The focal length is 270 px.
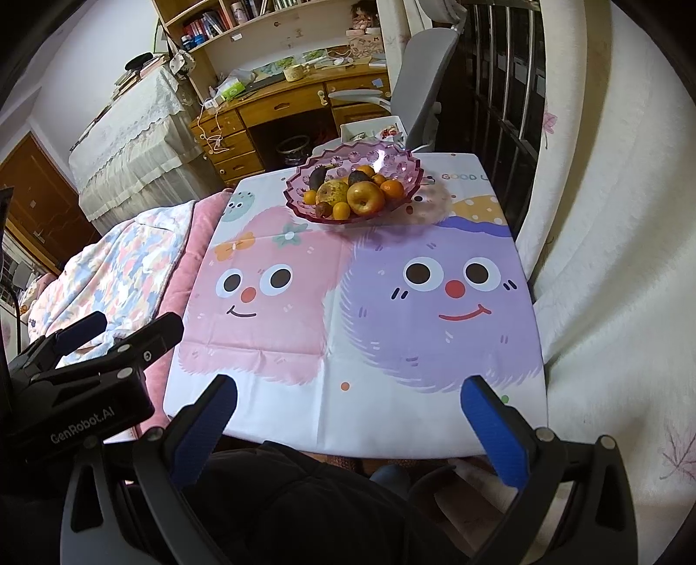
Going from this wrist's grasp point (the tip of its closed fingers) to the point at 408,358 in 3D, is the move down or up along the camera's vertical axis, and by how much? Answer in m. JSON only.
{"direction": "down", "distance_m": 0.046}

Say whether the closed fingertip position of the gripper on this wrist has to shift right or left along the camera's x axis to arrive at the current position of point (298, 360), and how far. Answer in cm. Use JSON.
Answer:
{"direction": "left", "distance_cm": 7.8}

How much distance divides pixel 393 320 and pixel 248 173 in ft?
4.941

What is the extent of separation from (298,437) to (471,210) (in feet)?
1.646

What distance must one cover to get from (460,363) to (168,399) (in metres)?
0.519

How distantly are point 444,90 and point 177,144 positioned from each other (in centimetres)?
145.1

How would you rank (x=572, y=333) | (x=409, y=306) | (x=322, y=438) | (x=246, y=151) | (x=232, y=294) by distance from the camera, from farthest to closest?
1. (x=246, y=151)
2. (x=232, y=294)
3. (x=409, y=306)
4. (x=322, y=438)
5. (x=572, y=333)

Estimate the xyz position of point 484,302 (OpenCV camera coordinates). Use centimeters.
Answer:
(20.9, 0.4, 37.5)

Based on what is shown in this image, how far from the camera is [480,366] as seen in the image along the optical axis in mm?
332

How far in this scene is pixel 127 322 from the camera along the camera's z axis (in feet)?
2.217

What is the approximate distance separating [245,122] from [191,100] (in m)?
0.504

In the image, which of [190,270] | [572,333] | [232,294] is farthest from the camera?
[190,270]

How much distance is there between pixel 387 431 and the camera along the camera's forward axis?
32.1 centimetres

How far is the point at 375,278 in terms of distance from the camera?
43.3 centimetres

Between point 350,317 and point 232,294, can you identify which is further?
point 232,294

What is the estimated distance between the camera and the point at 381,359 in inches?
14.56

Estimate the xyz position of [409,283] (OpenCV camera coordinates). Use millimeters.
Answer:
(97, -26, 416)

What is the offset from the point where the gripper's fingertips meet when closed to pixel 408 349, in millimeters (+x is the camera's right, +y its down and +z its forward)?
(83, 34, 238)

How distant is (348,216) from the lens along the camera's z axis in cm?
44.7

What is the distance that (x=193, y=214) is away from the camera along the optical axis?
2.860 feet

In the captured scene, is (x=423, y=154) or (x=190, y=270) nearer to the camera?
(x=423, y=154)

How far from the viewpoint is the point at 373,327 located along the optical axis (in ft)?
1.295

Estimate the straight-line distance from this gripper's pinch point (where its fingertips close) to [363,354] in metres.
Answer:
0.253

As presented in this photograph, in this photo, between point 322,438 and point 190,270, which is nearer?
point 322,438

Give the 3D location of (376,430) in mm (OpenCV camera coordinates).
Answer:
(36, 174, 324)

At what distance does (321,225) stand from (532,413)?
49.6cm

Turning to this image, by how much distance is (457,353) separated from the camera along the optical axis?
349 mm
